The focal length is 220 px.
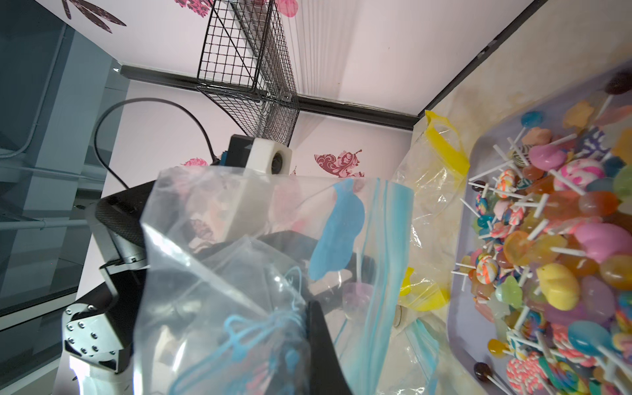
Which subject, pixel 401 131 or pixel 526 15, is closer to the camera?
pixel 526 15

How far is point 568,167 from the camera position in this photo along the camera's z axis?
170 mm

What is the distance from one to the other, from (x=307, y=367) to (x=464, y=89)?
19.50 inches

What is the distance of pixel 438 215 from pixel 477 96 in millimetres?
191

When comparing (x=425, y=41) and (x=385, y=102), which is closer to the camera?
(x=425, y=41)

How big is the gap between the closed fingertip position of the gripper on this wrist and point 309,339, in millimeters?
24

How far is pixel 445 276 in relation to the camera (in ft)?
1.094

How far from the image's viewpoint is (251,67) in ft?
1.826

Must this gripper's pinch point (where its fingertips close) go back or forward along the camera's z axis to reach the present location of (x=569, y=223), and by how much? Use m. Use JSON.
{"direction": "forward", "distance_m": 0.054}

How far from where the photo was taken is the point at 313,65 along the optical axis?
546 mm

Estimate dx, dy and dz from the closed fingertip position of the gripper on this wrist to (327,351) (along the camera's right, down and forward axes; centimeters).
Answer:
(0.5, -0.5, -2.8)

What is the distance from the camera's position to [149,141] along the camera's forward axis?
2.412ft

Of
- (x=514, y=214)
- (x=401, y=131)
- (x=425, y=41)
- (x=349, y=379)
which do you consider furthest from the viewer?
(x=401, y=131)

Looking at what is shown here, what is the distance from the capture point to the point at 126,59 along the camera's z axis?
0.730m

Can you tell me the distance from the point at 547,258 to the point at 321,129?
617 millimetres

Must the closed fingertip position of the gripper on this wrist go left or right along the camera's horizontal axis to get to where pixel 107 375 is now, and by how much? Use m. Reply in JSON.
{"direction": "left", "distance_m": 0.201}

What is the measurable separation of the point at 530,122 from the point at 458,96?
0.212 metres

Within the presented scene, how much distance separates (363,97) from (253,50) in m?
0.311

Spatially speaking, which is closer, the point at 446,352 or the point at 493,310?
the point at 493,310

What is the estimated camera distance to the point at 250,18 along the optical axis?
0.437 m

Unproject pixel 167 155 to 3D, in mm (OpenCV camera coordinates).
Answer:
(-465, -111, 727)

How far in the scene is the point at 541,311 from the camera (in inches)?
6.52

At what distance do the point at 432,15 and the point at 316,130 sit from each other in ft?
1.340

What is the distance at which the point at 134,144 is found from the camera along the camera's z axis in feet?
2.421

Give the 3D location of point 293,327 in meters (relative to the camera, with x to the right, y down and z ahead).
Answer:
(-0.006, 0.047, 0.082)

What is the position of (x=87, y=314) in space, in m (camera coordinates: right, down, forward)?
(-0.209, 0.109, 0.208)

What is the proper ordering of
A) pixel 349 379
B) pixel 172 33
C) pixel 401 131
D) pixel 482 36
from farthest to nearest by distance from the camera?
1. pixel 401 131
2. pixel 172 33
3. pixel 482 36
4. pixel 349 379
